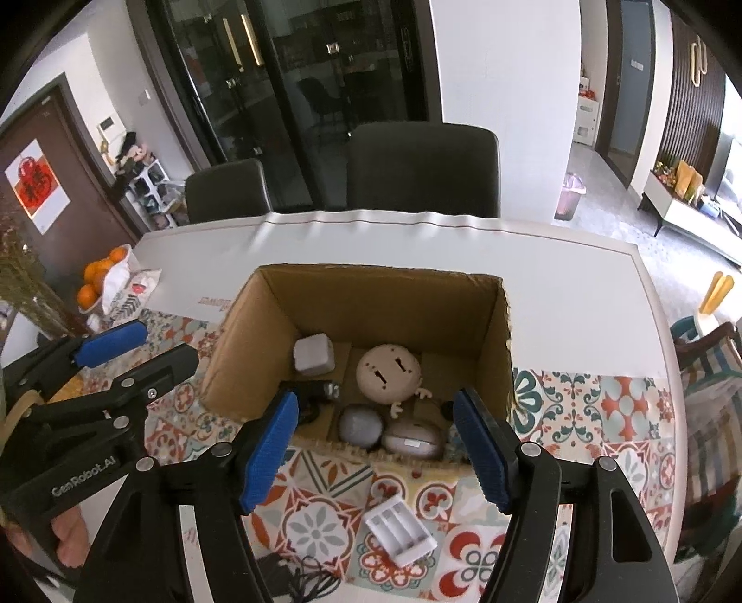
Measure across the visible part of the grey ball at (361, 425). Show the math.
Actual span ≈ 5.0 cm
Endpoints: (338, 418), (383, 432)
Apparent span = √((383 − 338)² + (432 − 418)²) = 47 px
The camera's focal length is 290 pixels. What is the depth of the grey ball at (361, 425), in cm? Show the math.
Distance = focal length × actual span ÷ apparent span = 290 × 5.0 ÷ 47 = 30.9 cm
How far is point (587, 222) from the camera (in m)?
1.447
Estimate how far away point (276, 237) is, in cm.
55.2
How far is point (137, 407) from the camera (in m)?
0.086
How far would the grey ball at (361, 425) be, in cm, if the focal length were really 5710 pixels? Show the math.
Distance = focal length × actual span ÷ apparent span = 5710 × 5.0 ÷ 47 = 607.4 cm
